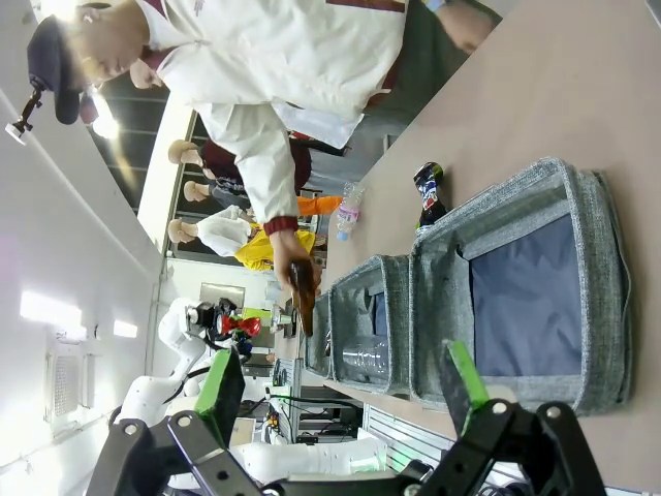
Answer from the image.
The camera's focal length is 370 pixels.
depth of pixel (569,38): 32.3 centimeters
depth of pixel (513,132): 43.5 centimeters
pixel (302,370) distance to camera: 237.3 centimeters
